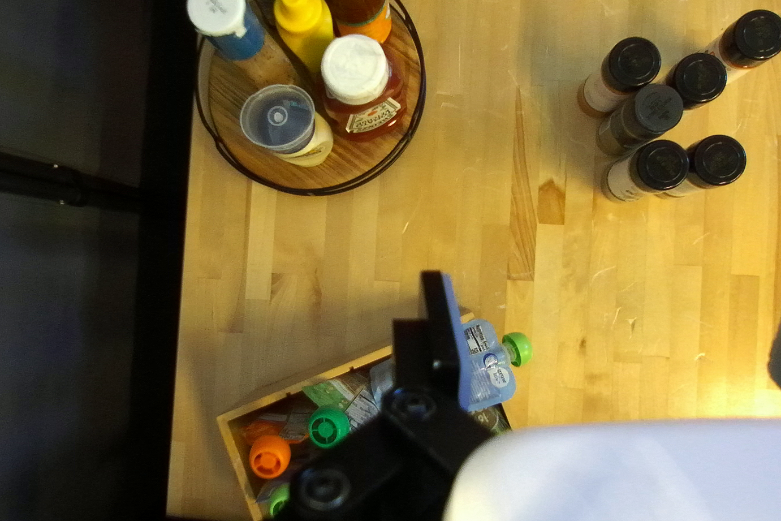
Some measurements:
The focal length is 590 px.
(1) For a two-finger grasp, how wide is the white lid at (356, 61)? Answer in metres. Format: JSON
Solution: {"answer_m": 0.052}
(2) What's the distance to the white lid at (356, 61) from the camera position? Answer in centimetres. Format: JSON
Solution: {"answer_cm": 46.9}
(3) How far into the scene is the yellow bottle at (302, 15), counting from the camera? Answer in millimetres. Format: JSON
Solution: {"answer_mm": 481}
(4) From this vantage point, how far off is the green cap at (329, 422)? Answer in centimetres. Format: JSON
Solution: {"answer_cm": 48.3}
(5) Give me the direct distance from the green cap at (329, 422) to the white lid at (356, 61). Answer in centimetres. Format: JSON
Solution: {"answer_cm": 29.1}
